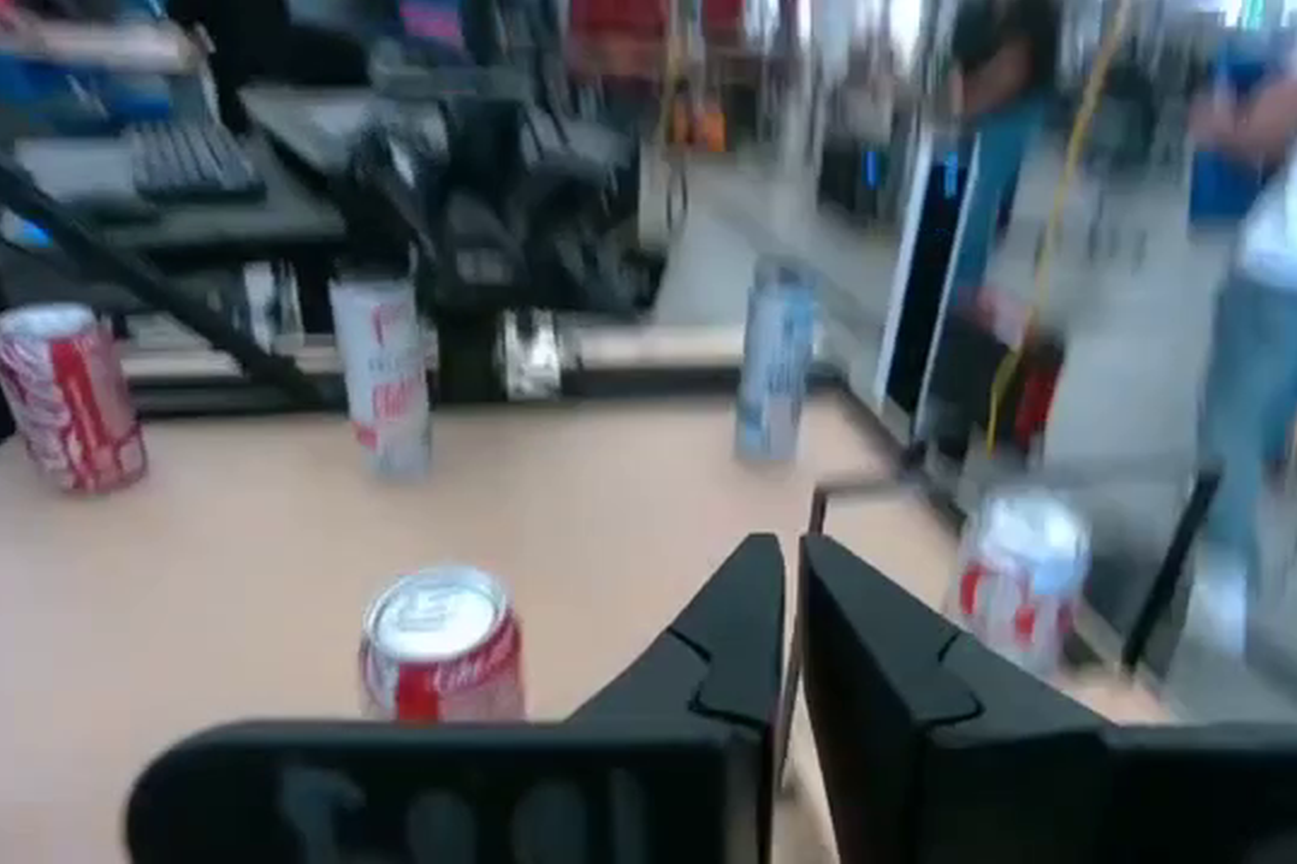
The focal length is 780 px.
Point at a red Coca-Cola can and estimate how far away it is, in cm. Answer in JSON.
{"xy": [51, 342], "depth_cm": 50.8}
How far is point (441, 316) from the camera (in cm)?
69.0
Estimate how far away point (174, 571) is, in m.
0.500
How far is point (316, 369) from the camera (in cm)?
72.5
